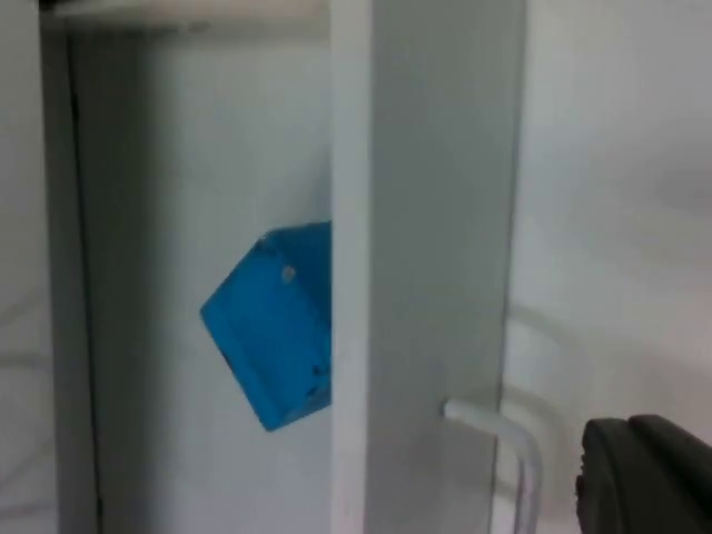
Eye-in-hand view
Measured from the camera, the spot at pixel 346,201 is 169 mm away.
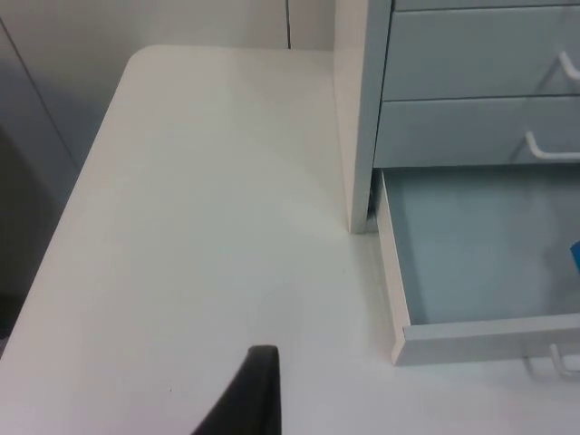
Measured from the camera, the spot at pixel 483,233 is 552 mm away.
